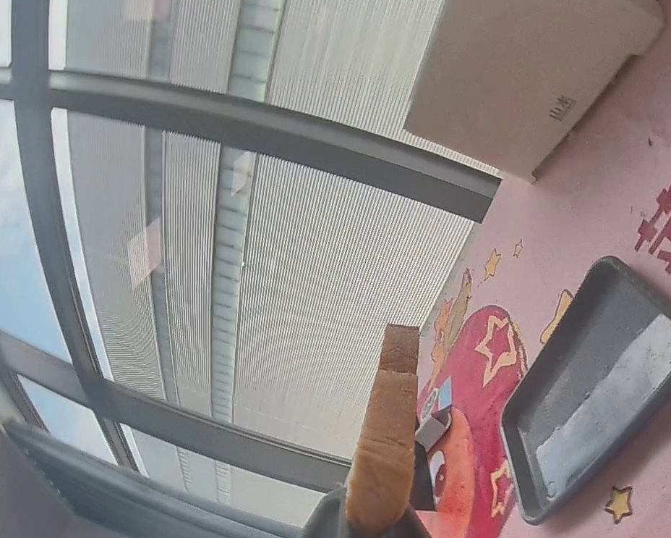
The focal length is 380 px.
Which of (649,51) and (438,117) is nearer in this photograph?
(649,51)

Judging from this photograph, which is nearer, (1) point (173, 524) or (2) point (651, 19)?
(2) point (651, 19)

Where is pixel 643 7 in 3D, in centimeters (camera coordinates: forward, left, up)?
(19.7, -22.3, 20.4)

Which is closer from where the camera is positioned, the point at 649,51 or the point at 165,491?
the point at 649,51

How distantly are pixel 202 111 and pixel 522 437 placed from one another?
788 millimetres

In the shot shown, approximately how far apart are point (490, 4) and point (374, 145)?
49.3cm

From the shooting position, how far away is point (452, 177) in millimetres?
722

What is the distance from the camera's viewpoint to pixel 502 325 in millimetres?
354

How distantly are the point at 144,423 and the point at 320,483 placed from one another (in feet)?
2.75

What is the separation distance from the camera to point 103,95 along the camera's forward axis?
76.9cm

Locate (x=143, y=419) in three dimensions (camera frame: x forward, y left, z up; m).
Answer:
(1.541, 0.884, -0.663)

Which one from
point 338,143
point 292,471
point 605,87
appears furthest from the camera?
point 292,471

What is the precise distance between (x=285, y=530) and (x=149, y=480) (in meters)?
0.85

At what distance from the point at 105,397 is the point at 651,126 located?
6.576 feet

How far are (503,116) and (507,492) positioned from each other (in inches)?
12.72

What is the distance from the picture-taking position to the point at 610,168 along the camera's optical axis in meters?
0.24

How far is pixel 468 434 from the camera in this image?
34.2 centimetres

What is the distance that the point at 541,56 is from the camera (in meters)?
0.26

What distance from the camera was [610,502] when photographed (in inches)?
5.53

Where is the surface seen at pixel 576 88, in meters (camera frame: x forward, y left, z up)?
(0.269, -0.201, 0.159)

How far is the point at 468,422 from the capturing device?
13.82 inches

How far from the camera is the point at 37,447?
187.7 cm

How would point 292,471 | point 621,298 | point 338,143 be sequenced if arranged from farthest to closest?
1. point 292,471
2. point 338,143
3. point 621,298
